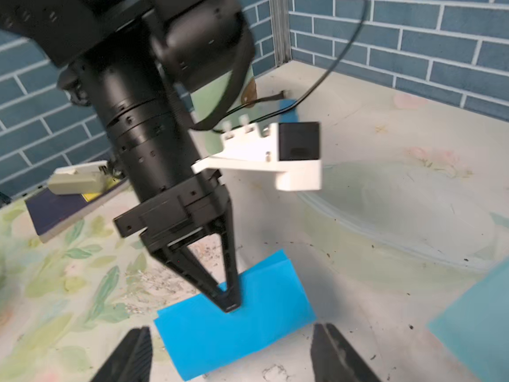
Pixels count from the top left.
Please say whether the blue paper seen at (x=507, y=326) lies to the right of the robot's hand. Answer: Yes
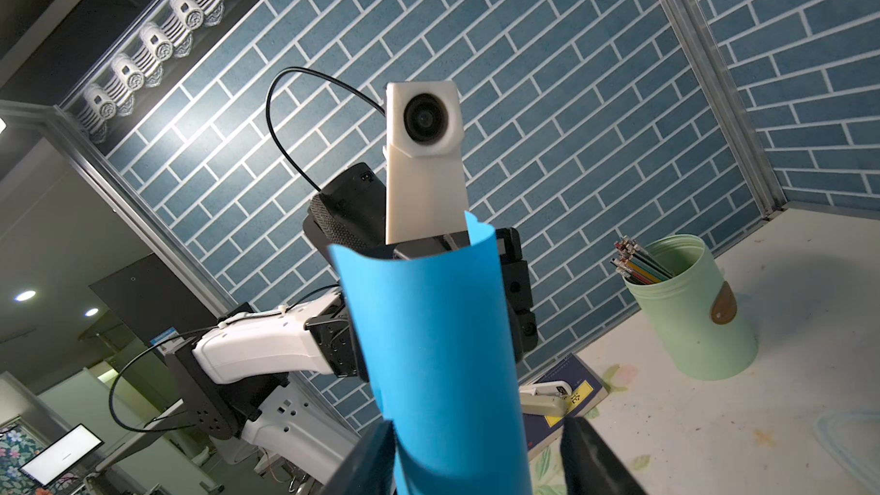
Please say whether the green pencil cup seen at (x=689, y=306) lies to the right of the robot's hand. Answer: Yes
